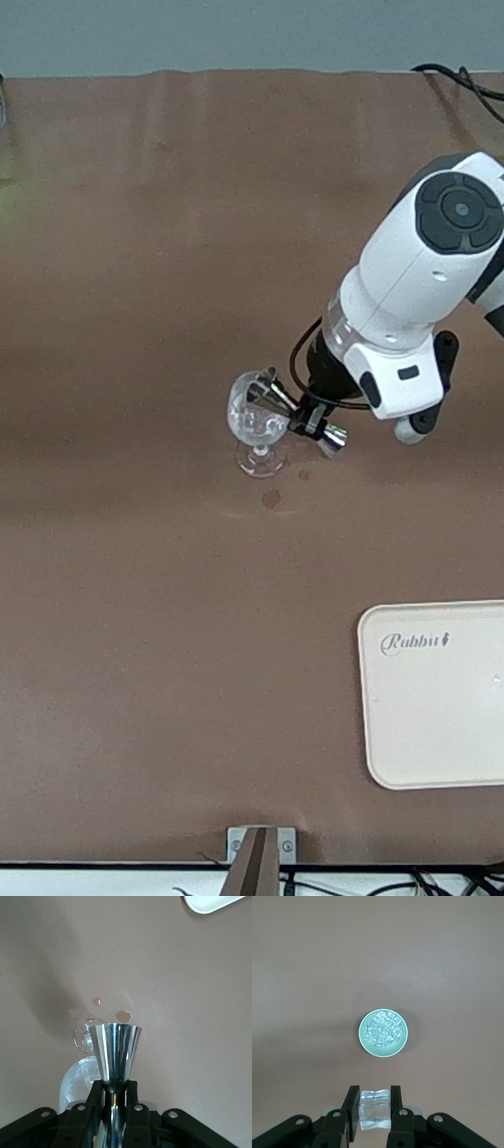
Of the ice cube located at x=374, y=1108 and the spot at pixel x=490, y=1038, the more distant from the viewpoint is the spot at pixel x=490, y=1038.
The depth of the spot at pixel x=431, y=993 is 58.5 centimeters.
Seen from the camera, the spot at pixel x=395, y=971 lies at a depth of 58.3 centimeters.
